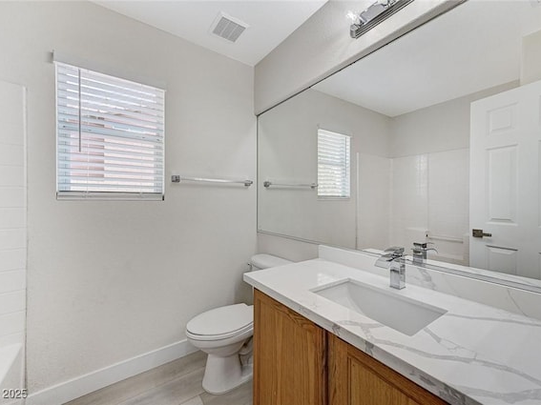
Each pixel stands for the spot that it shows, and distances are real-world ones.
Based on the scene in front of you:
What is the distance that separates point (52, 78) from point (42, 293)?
4.10 feet

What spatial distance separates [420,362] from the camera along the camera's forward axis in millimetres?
579

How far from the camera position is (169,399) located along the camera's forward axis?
1.51 m

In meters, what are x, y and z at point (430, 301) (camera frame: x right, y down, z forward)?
(0.63, 0.39, 0.93)

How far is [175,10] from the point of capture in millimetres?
1638

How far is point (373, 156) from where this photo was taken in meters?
1.32

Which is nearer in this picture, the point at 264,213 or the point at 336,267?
the point at 336,267

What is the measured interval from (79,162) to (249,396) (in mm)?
1792

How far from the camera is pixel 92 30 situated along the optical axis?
5.19ft

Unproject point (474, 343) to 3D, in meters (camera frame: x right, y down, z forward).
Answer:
(0.56, 0.39, 0.65)

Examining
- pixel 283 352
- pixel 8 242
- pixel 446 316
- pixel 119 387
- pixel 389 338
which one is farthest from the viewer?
pixel 119 387

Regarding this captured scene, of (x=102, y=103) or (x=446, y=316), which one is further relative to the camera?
(x=102, y=103)

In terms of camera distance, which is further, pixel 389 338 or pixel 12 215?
pixel 12 215

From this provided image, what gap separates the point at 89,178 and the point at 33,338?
954mm

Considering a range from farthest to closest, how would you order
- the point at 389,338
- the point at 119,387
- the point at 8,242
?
the point at 119,387 → the point at 8,242 → the point at 389,338

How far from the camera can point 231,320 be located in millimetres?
1648

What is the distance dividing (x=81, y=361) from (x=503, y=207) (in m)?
2.34

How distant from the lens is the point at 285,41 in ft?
6.16

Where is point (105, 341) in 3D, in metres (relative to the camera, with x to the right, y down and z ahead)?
(-1.07, 0.91, 1.64)

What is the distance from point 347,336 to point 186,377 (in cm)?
147

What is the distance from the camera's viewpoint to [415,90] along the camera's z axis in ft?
3.77

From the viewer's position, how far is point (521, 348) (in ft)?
2.05

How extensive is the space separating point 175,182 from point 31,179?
0.77m
